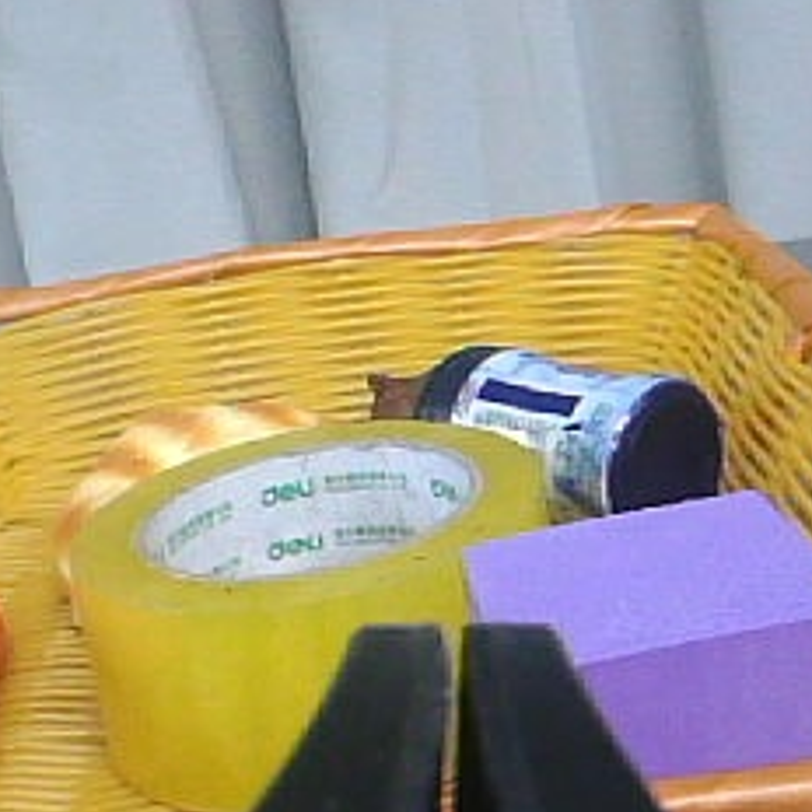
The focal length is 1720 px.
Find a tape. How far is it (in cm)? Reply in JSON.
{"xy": [260, 600], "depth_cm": 34.9}
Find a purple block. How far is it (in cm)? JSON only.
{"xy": [673, 628], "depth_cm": 29.1}
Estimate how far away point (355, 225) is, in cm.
76.0
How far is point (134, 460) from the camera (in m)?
0.482
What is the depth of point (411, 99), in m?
0.743
